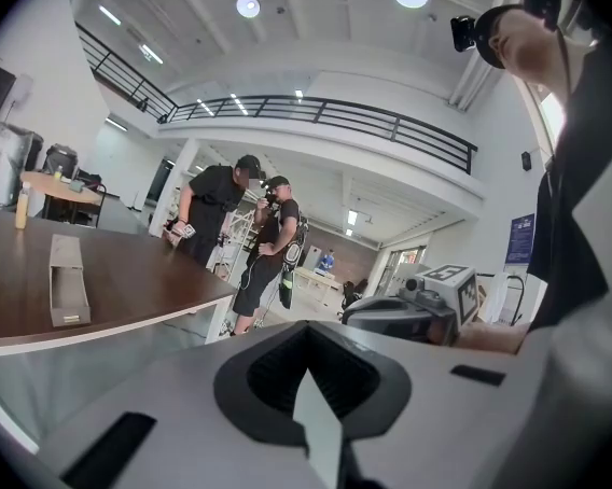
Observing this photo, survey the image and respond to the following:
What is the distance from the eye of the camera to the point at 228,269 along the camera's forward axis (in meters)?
2.906

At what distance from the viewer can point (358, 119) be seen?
2.123 m

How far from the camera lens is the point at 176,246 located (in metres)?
1.049

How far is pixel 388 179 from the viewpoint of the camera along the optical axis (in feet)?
6.028

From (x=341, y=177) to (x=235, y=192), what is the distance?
2198 millimetres

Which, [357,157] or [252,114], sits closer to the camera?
[357,157]

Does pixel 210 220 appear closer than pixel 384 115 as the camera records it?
Yes

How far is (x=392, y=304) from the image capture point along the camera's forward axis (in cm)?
21.3

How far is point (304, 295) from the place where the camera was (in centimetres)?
440.7

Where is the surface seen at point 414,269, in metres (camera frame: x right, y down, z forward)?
(1.542, 0.371, 2.076)

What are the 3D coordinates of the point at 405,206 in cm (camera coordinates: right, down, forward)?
(192.2, -72.5, 281.2)

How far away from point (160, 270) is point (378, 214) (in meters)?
4.171

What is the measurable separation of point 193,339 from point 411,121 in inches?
154.32

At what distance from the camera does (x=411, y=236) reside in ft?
11.778

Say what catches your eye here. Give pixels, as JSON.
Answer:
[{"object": "box", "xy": [67, 281]}]

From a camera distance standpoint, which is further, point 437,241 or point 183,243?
point 437,241

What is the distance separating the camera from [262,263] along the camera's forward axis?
4.340 ft

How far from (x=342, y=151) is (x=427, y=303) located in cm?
222.2
